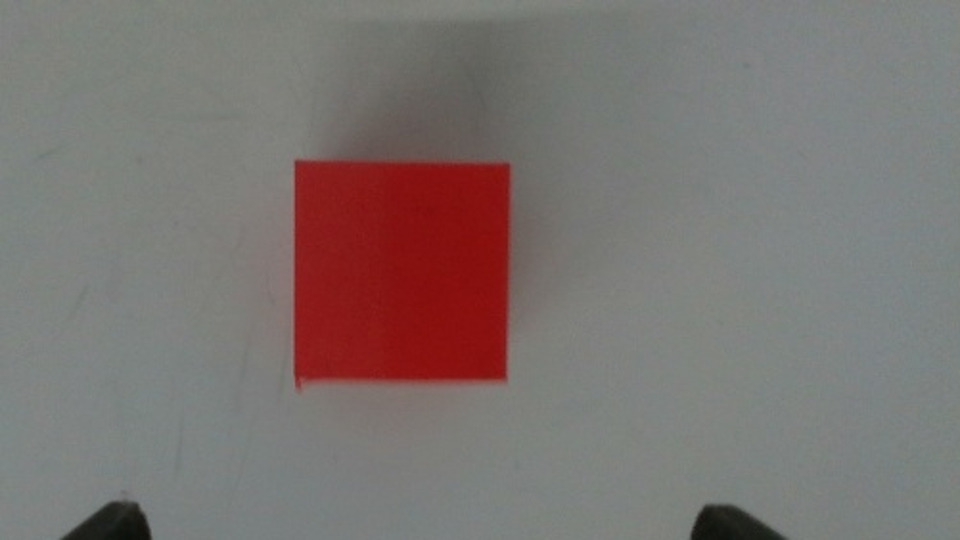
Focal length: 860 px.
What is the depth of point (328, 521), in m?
0.251
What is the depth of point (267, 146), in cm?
24.3
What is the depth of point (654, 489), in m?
0.254
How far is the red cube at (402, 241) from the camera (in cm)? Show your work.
Physical span ≈ 4.9 cm
Edges: (402, 161), (402, 382)
Span in pixels = 382 - 161 = 221 px
Depth = focal length · physical span / span in pixels = 860 · 4.9 / 221 = 19.1 cm
